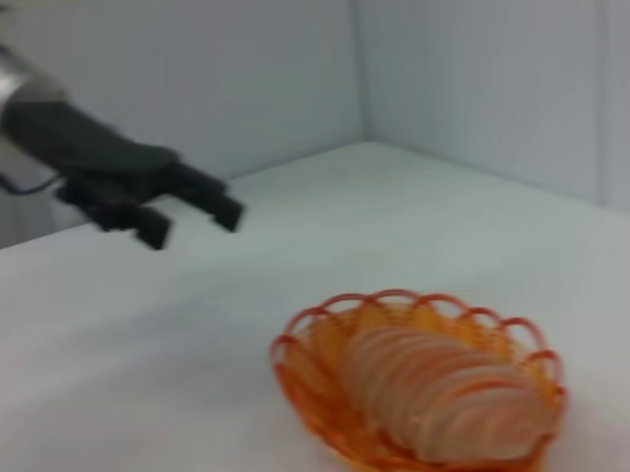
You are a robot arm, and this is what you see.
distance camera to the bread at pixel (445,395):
14.1 inches.
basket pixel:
(318,386)
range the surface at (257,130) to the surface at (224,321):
15.9 inches.
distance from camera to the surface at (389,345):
16.5 inches.
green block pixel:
Not in frame.
